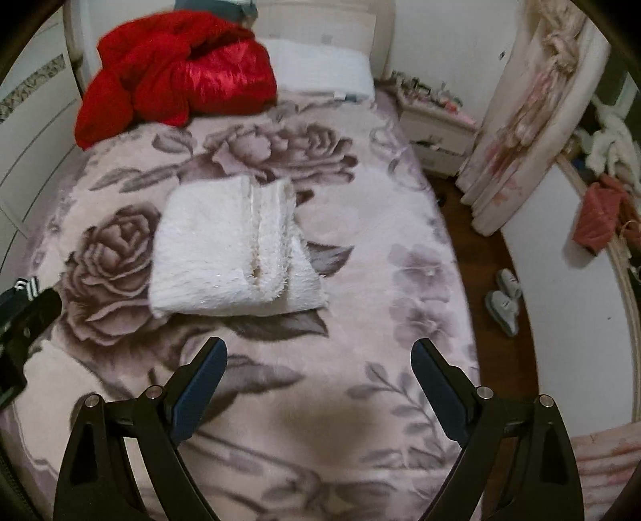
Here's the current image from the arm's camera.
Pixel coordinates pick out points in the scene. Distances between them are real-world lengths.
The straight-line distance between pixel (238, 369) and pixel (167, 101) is 89.5 centimeters.
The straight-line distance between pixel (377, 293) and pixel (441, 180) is 123.7 centimeters.
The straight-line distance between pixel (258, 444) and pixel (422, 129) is 135.3 centimeters.
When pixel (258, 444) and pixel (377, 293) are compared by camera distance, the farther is pixel (377, 293).
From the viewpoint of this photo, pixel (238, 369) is 33.4 centimeters away.
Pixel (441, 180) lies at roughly 128.4 centimeters from the camera.
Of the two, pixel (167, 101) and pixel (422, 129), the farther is pixel (422, 129).
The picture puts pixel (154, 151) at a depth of 58.7 centimeters.
